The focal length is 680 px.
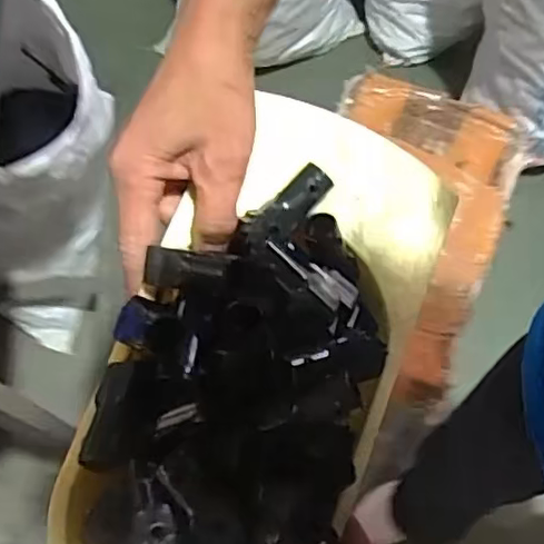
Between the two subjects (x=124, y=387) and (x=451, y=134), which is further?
(x=451, y=134)

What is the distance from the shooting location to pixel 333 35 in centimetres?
189.7

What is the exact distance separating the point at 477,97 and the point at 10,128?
37.01 inches

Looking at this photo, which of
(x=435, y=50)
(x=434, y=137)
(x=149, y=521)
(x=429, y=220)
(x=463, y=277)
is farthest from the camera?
(x=435, y=50)

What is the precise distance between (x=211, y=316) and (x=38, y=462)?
3.573 ft

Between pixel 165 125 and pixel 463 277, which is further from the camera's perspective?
pixel 463 277

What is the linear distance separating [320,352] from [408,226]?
93 millimetres

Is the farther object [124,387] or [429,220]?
[429,220]

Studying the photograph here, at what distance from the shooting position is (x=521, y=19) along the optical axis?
129.0cm

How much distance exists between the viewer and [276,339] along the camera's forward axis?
32.7 cm

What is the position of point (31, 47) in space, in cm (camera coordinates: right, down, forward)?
(-37.3, -35.0, 109.8)

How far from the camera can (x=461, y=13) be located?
1689 mm

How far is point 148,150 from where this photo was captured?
0.33m

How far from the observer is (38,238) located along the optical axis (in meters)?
1.24

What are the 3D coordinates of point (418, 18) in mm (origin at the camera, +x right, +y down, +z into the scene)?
(363, -625, 1682)

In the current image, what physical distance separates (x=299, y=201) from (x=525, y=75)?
114.9 centimetres

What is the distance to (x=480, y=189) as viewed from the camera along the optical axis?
32.31 inches

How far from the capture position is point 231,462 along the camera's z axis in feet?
1.04

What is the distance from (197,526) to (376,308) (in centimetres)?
14.4

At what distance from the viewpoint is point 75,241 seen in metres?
1.26

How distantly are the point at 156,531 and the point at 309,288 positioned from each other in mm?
133

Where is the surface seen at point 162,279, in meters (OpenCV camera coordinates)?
(-0.052, 0.004, 0.330)

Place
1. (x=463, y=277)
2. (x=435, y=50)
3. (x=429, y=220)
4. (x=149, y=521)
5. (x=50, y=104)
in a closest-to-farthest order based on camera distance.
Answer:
1. (x=149, y=521)
2. (x=429, y=220)
3. (x=463, y=277)
4. (x=50, y=104)
5. (x=435, y=50)
